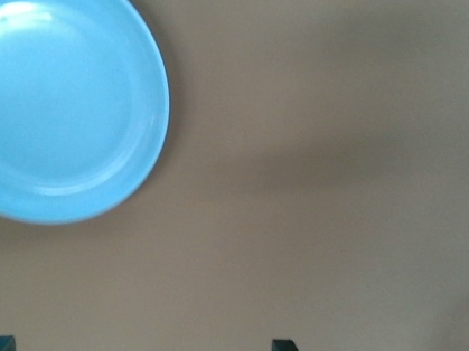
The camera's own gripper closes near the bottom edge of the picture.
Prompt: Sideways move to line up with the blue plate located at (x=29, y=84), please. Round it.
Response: The lateral move that lines the hand up with the blue plate located at (x=29, y=84) is 4 in to the left.

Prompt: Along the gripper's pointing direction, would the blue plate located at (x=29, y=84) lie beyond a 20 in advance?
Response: No.

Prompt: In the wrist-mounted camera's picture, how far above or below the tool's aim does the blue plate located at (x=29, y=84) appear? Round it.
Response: In the eye-in-hand camera, the up/down gap between the gripper's aim and the blue plate located at (x=29, y=84) is 5 in up.

